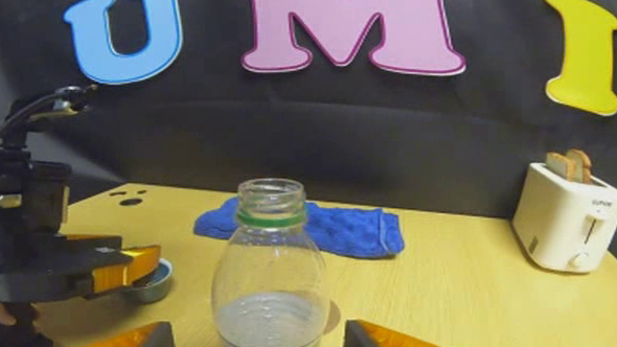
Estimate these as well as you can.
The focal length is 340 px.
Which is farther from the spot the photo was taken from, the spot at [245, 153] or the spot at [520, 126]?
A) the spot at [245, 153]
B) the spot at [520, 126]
A) the spot at [245, 153]
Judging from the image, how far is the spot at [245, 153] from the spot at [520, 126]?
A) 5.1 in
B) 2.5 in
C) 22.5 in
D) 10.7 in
C) 22.5 in
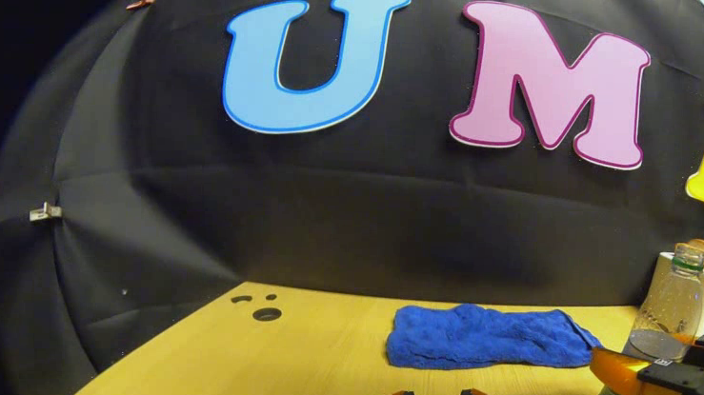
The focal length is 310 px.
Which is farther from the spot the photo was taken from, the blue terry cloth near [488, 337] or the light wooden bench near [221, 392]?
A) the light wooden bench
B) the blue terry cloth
B) the blue terry cloth
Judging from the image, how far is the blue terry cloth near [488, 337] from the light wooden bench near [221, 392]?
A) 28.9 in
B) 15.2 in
B) 15.2 in
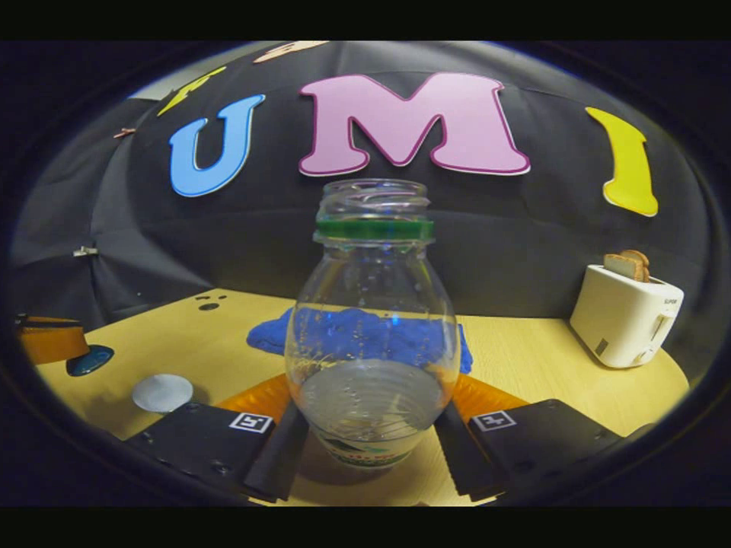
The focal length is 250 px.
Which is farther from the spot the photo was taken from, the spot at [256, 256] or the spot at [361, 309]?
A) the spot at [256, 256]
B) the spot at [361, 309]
A) the spot at [256, 256]
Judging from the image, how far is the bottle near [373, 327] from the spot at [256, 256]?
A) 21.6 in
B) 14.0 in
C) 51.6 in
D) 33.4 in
A) 21.6 in
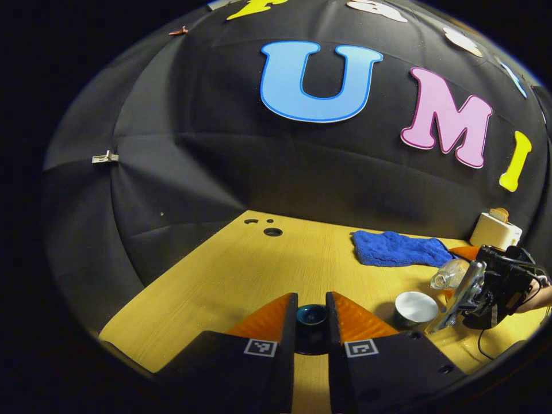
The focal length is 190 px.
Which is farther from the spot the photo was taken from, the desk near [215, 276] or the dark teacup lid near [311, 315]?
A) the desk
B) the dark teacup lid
A) the desk
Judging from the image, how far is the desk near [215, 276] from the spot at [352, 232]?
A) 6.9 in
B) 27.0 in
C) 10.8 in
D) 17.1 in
D) 17.1 in
